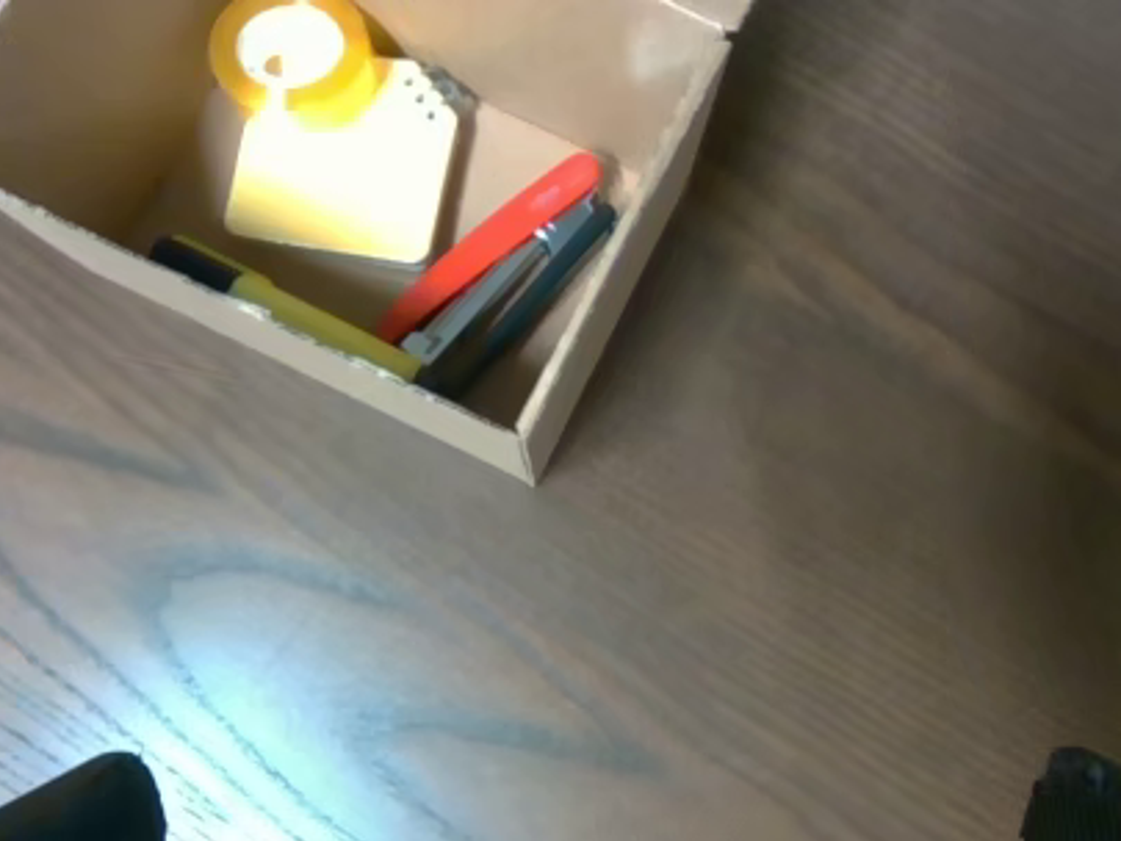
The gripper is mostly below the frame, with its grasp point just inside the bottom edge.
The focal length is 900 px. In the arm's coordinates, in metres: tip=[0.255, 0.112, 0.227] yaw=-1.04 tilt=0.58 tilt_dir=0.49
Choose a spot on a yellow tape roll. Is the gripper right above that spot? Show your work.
Yellow tape roll: at (294, 59)
Where the gripper would land: (566, 688)
Offset right in the picture: about -0.104 m
Offset up in the picture: about 0.229 m
Picture right, in the arm's axes = (cos(yaw), sin(yaw)) = (cos(-1.04), sin(-1.04)) = (0.506, -0.862)
Picture up, in the arm's axes = (-sin(yaw), cos(yaw)) = (0.862, 0.506)
Move = offset right * picture right + offset up * picture up = -0.104 * (0.506, -0.862) + 0.229 * (0.862, 0.506) = (0.145, 0.206) m
New position = tip + move = (0.255, 0.112) + (0.145, 0.206) = (0.400, 0.318) m
Length of the move = sqrt(0.145^2 + 0.206^2) = 0.252 m
Lined up (within 0.02 m)? 0.252 >= 0.02, so no
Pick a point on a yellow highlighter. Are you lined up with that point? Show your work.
Yellow highlighter: at (184, 250)
Where the gripper would land: (566, 688)
Offset right in the picture: about -0.141 m
Offset up in the picture: about 0.156 m
Picture right, in the arm's axes = (cos(yaw), sin(yaw)) = (cos(-1.04), sin(-1.04)) = (0.506, -0.862)
Picture up, in the arm's axes = (-sin(yaw), cos(yaw)) = (0.862, 0.506)
Move = offset right * picture right + offset up * picture up = -0.141 * (0.506, -0.862) + 0.156 * (0.862, 0.506) = (0.063, 0.200) m
New position = tip + move = (0.255, 0.112) + (0.063, 0.200) = (0.318, 0.312) m
Length of the move = sqrt(0.063^2 + 0.200^2) = 0.210 m
Lined up (within 0.02 m)? 0.210 >= 0.02, so no
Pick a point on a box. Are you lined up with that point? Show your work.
Box: at (73, 120)
Where the gripper would land: (566, 688)
Offset right in the picture: about -0.164 m
Offset up in the picture: about 0.185 m
Picture right, in the arm's axes = (cos(yaw), sin(yaw)) = (cos(-1.04), sin(-1.04)) = (0.506, -0.862)
Picture up, in the arm's axes = (-sin(yaw), cos(yaw)) = (0.862, 0.506)
Move = offset right * picture right + offset up * picture up = -0.164 * (0.506, -0.862) + 0.185 * (0.862, 0.506) = (0.076, 0.235) m
New position = tip + move = (0.255, 0.112) + (0.076, 0.235) = (0.331, 0.347) m
Length of the move = sqrt(0.076^2 + 0.235^2) = 0.247 m
Lined up (within 0.02 m)? 0.247 >= 0.02, so no
